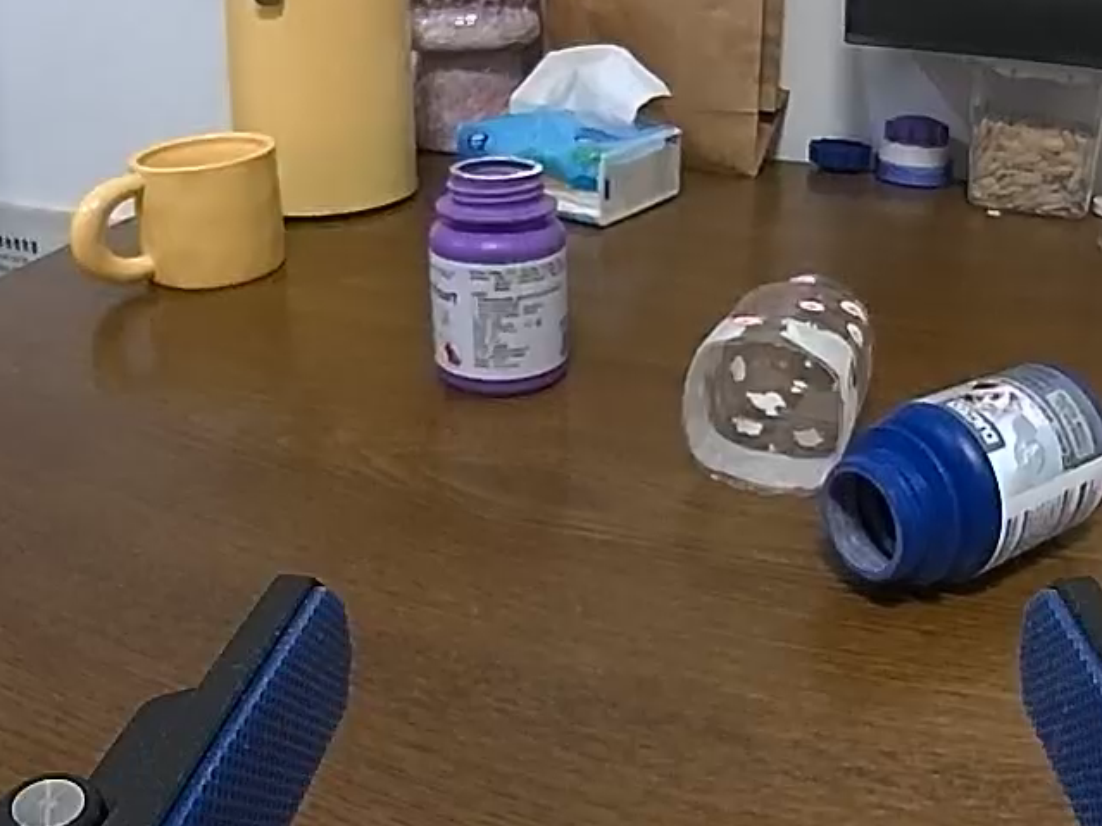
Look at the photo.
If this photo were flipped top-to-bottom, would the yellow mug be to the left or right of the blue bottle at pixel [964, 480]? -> Left.
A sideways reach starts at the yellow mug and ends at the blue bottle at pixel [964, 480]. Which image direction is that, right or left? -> Right.
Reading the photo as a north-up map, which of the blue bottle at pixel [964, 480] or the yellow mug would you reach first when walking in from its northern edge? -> The yellow mug.
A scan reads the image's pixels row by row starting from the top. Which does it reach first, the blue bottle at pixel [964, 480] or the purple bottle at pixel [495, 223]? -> The purple bottle.
